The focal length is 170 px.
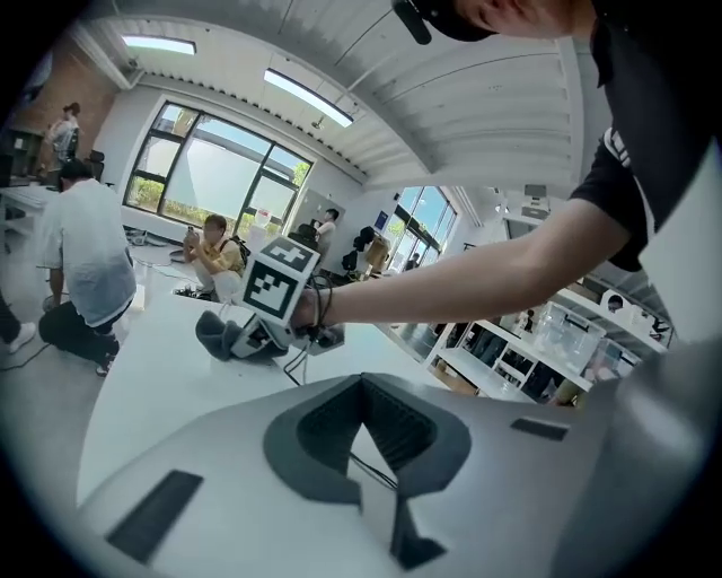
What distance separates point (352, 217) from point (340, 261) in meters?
1.055

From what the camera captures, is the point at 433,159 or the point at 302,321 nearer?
the point at 302,321

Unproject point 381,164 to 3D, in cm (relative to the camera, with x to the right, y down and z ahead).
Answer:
(43.7, -241.5, 285.0)

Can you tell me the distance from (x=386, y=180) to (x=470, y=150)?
67.40 inches

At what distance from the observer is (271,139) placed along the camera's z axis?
247.0 cm

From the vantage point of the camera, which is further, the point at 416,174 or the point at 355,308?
the point at 416,174

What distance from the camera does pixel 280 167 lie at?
2824 mm

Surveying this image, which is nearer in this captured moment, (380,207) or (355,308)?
(355,308)

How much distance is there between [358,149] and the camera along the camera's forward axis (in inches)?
103.55

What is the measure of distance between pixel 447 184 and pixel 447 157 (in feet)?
1.294

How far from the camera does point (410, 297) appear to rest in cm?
19.7

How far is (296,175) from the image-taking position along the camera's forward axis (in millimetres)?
3035

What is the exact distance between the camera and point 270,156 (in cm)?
263.3

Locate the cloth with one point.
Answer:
[223,335]

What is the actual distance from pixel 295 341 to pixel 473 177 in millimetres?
2618

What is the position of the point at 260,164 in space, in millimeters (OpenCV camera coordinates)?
(-1927, -2432, 2601)

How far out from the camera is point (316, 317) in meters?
0.219

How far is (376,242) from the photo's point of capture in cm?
406.6
